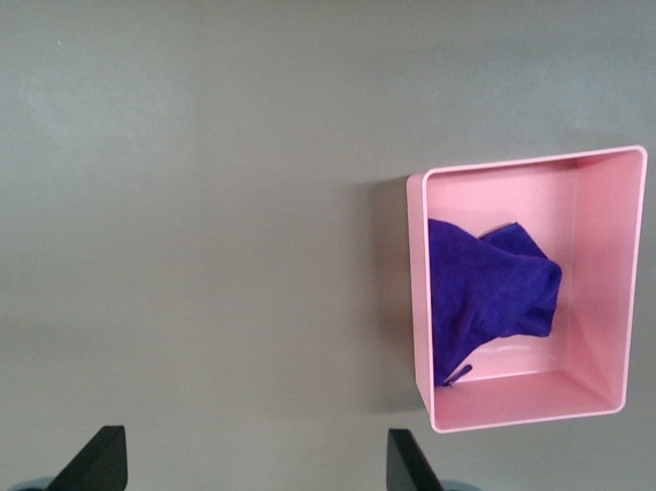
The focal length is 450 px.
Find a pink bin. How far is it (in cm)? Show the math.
Position in the image: (578, 201)
Edges: (526, 160), (537, 420)
Apparent size = sqrt((537 - 526)**2 + (420 - 160)**2) = 260 px
Actual size ~ 33.1 cm
Distance from the camera = focal length * actual size / apparent size = 450 * 33.1 / 260 = 57.3 cm
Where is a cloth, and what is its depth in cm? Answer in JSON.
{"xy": [496, 281], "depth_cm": 57.9}
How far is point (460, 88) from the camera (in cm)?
54.3
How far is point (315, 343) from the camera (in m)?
0.624
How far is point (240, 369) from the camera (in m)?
0.632
